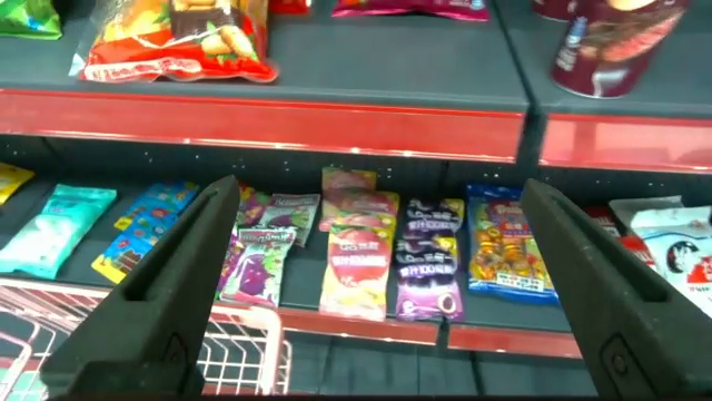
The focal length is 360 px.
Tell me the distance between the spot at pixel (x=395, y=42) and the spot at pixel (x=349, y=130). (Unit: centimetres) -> 12.1
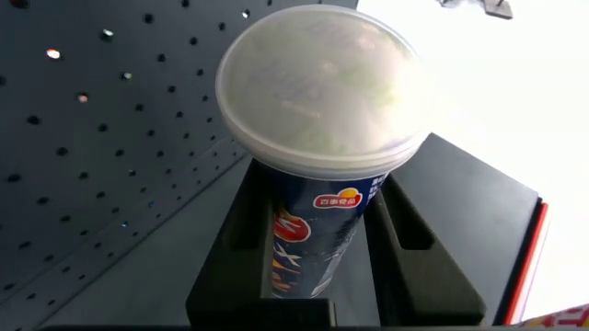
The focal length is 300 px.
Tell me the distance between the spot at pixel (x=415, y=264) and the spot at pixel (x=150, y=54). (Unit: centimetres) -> 20.3
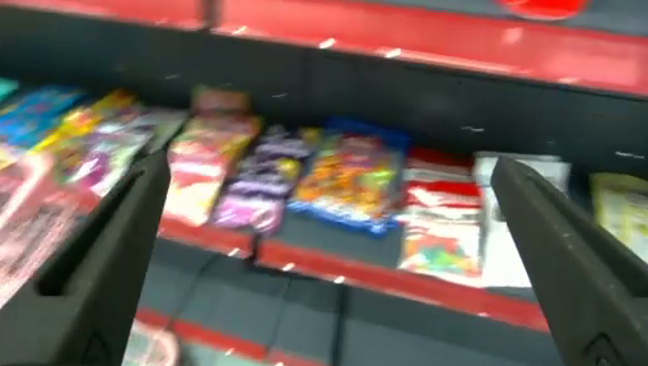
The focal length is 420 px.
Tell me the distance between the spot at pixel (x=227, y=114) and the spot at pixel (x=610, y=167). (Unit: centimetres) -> 71.1
